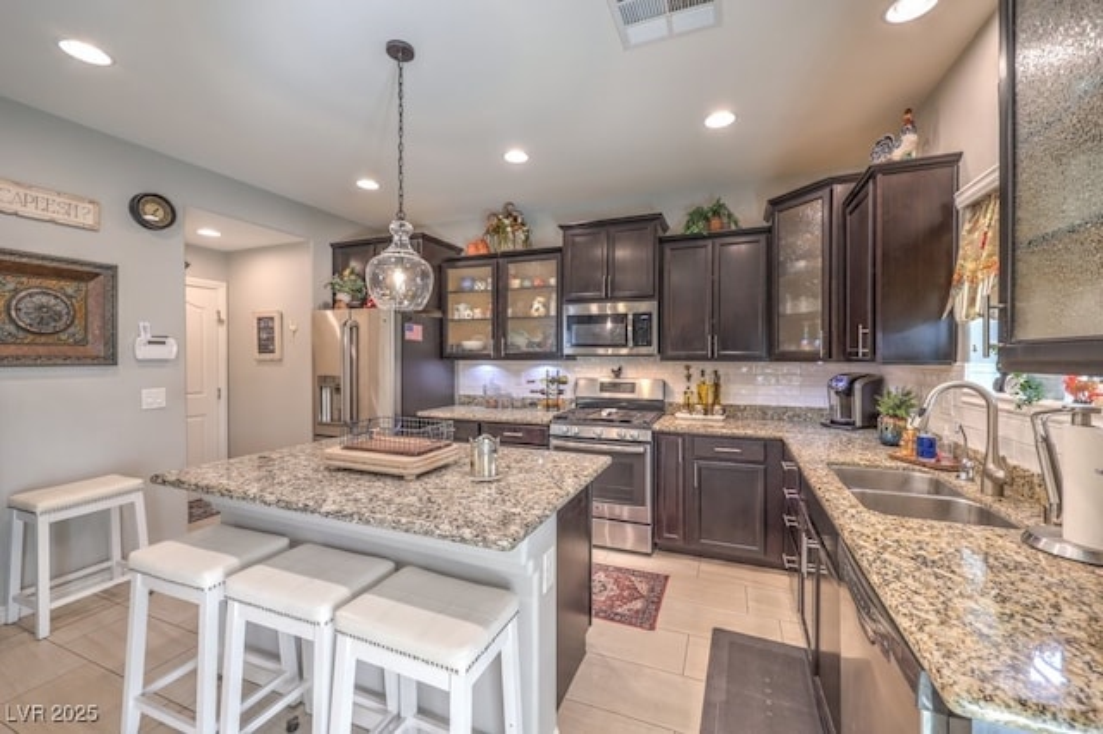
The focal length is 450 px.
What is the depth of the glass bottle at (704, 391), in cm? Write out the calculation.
Edge pixels: (702, 368), (705, 414)
True span: about 37.6 cm
Span in pixels = sqrt((705 - 702)^2 + (414 - 368)^2) = 46 px
Distance = focal length * true span / span in pixels = 450 * 37.6 / 46 = 367.8 cm
